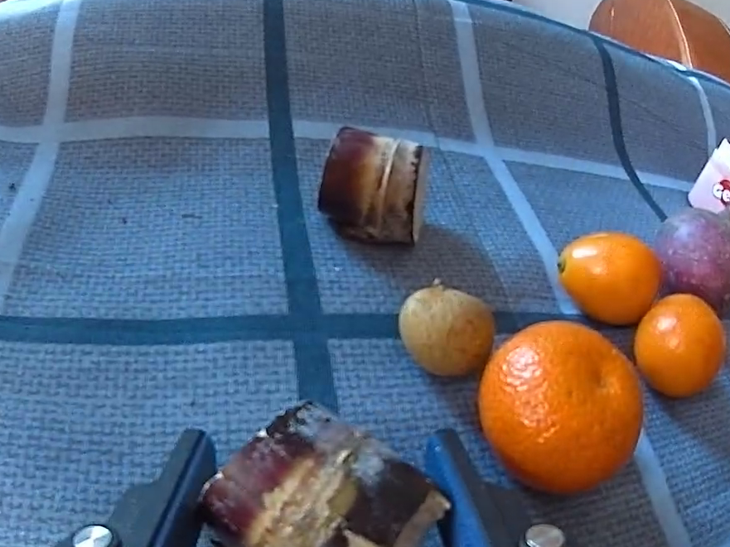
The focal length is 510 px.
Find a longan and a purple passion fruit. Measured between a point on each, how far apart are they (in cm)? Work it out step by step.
Longan: pixel (447, 330), depth: about 13.9 cm
Purple passion fruit: pixel (702, 262), depth: about 15.8 cm
Offset across the image: about 11.9 cm
Depth offset = 15.8 - 13.9 = 1.9 cm
Distance = sqrt(offset across the image^2 + depth offset^2) = sqrt(11.9^2 + 1.9^2) = 12.1 cm
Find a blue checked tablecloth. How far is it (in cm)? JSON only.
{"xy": [83, 262], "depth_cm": 16.0}
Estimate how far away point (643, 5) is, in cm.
110.3
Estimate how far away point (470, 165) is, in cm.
22.4
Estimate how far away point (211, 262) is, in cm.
16.8
